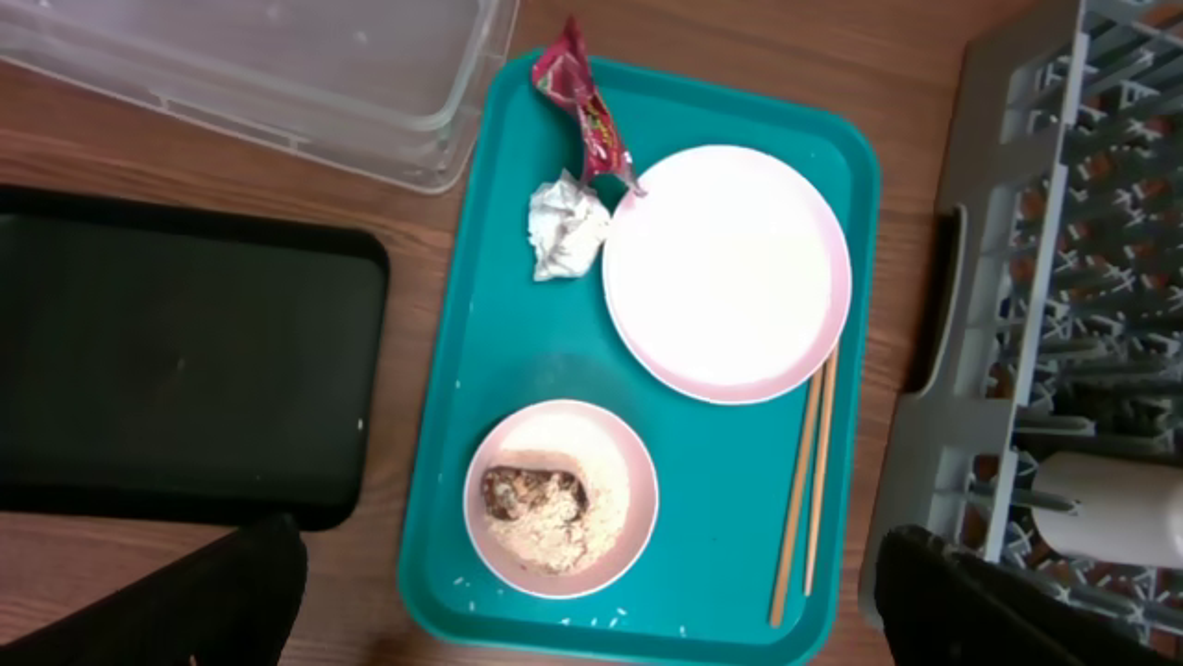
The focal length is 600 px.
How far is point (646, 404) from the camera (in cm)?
43.0
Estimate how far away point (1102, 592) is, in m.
0.432
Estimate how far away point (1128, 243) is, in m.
0.465
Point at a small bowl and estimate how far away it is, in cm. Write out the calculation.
Pixel: (597, 576)
Endpoints: (561, 400), (561, 598)
Size in the image = 598 − 400 = 198 px
Real size ≈ 12.3 cm
Depth = focal length × real size ÷ size in the image = 600 × 12.3 ÷ 198 = 37.3 cm
